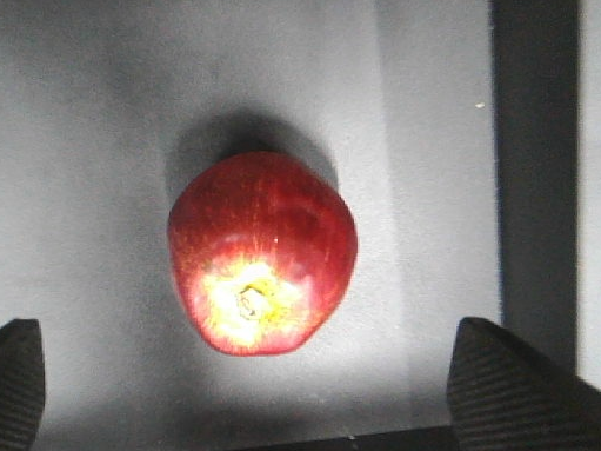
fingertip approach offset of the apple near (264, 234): 7.5 cm
